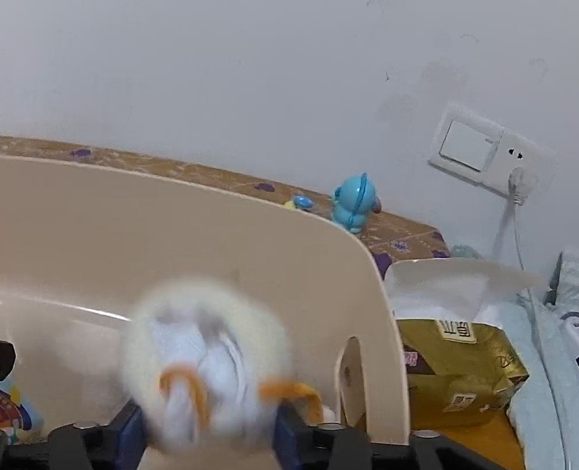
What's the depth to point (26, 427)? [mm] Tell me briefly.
The camera is 182 millimetres from point (26, 427).
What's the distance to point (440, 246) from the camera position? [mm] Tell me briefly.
The camera is 552 millimetres from point (440, 246).
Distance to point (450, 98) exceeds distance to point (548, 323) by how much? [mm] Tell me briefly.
Depth difference is 82 millimetres.
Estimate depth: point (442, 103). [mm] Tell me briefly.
Estimated at 515 millimetres.
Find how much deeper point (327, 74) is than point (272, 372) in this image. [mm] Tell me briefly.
by 387 millimetres
